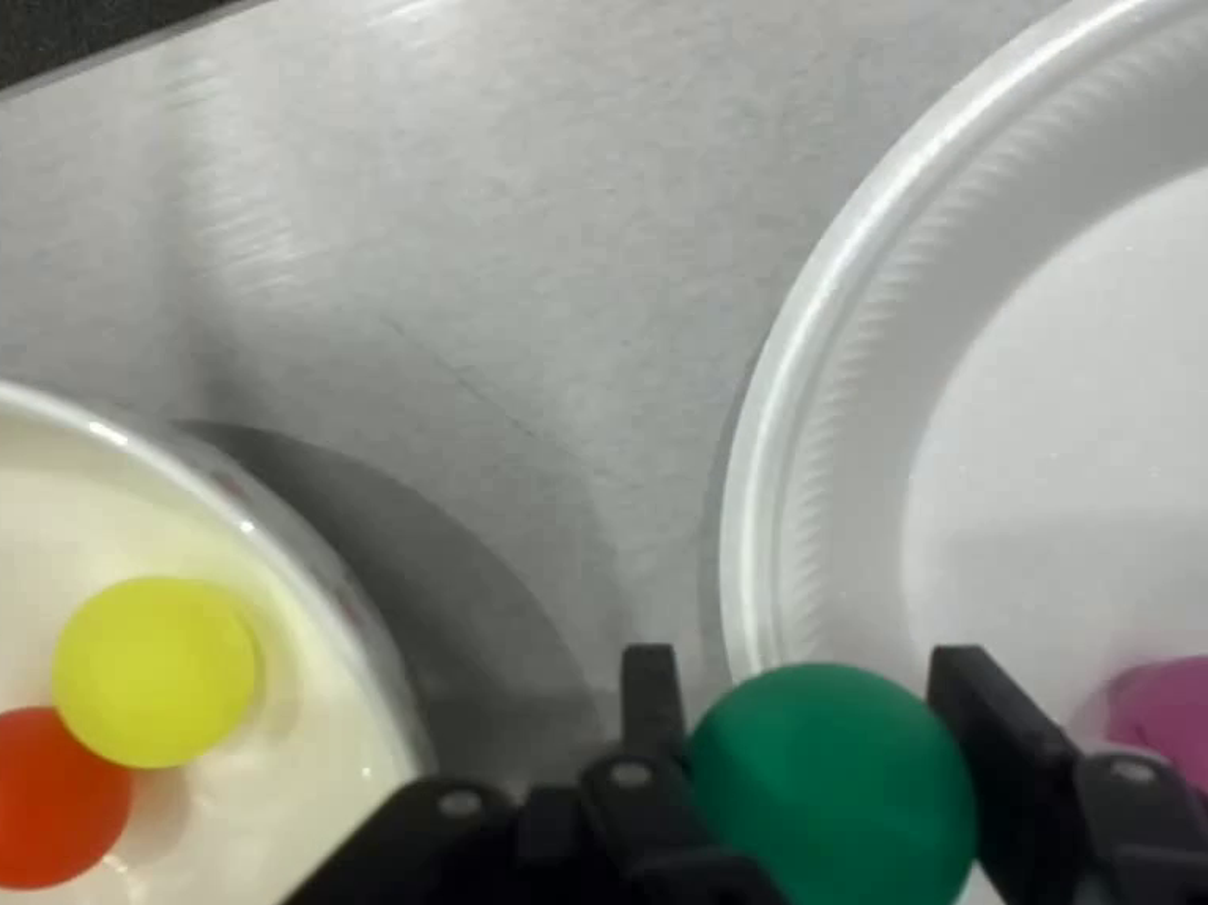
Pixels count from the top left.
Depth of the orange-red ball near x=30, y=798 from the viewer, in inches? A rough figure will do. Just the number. 10
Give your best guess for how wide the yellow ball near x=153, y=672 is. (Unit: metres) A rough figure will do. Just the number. 0.04
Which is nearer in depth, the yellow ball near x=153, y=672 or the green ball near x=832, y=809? green ball
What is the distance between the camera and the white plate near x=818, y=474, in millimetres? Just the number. 231
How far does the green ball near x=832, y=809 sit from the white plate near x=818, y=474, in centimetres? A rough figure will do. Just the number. 10
